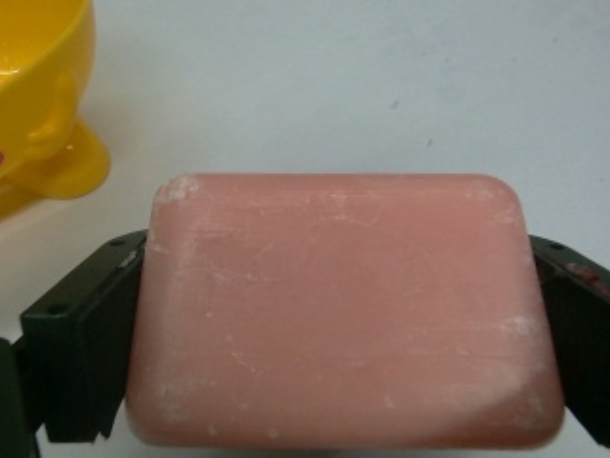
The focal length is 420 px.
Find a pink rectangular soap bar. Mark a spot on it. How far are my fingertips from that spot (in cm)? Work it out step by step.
Where the fingertips would meet: pixel (323, 256), depth ≈ 11.4 cm
Pink rectangular soap bar: pixel (342, 327), depth ≈ 7.2 cm
Ahead = object depth - fingertip depth = 7.2 - 11.4 = -4.2 cm
Right of the fingertips ≈ 0.0 cm
Down from the fingertips ≈ 1.0 cm
Straight-line distance = sqrt(ahead^2 + right^2 + down^2) = sqrt((-4.2)^2 + 0.0^2 + 1.0^2) = 4.3 cm
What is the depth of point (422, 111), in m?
0.169
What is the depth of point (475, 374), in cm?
7.0
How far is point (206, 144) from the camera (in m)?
0.160
